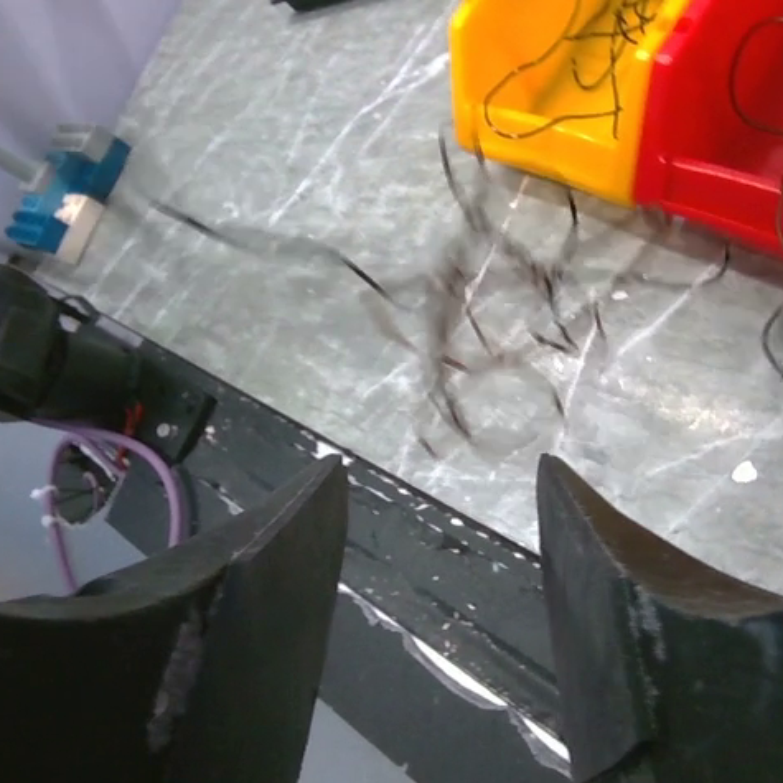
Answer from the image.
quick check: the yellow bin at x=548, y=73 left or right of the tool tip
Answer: Right.
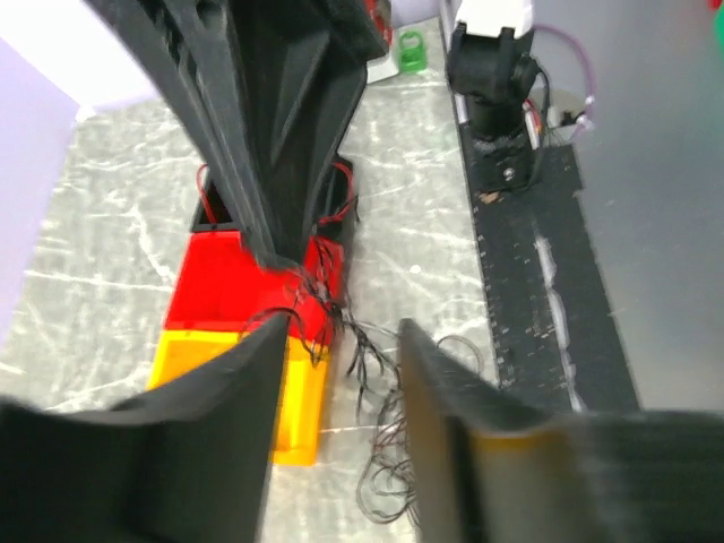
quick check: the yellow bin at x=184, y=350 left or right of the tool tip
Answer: Left.
